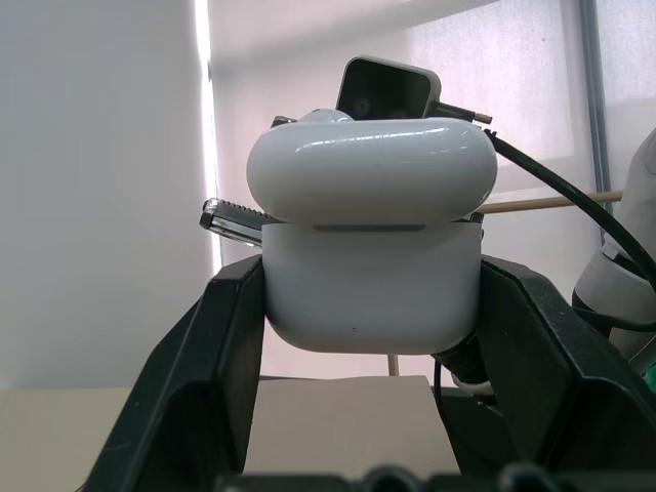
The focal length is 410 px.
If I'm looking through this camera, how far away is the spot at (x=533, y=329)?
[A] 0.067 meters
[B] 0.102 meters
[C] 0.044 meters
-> A
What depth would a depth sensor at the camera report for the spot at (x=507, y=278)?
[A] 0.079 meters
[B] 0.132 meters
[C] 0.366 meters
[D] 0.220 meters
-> A
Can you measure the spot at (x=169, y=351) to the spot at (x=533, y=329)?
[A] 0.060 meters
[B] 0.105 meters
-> A
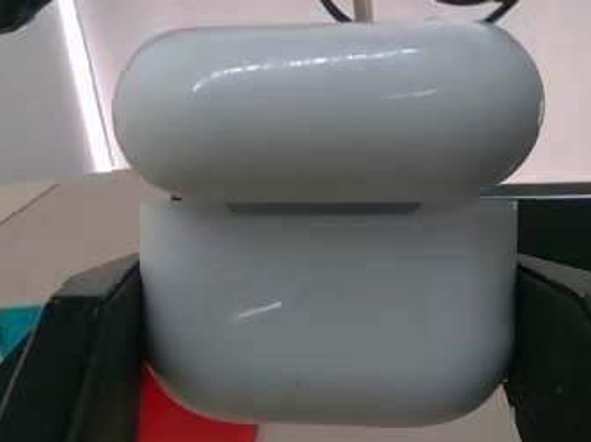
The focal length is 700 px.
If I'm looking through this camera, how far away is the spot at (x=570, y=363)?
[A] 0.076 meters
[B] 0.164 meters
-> A
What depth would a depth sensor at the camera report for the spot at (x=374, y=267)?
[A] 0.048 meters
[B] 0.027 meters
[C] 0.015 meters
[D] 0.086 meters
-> D
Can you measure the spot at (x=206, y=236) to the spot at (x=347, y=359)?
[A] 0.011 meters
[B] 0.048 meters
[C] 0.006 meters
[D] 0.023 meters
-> D
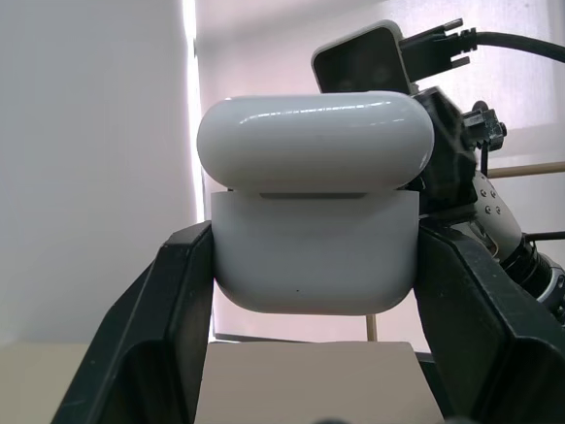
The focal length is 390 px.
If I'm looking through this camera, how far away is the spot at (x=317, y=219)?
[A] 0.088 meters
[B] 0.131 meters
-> A
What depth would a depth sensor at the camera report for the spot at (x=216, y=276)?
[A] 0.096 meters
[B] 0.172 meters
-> A
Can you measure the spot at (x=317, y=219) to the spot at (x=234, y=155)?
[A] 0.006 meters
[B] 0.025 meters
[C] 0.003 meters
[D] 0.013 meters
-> B
